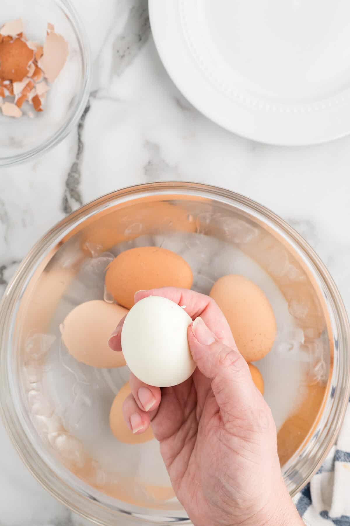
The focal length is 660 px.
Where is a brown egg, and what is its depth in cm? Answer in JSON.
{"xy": [145, 273], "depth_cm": 43.3}
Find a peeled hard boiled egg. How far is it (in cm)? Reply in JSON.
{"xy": [158, 342], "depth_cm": 36.8}
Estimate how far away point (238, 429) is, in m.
0.37
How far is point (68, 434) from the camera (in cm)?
44.4
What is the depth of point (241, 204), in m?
0.45
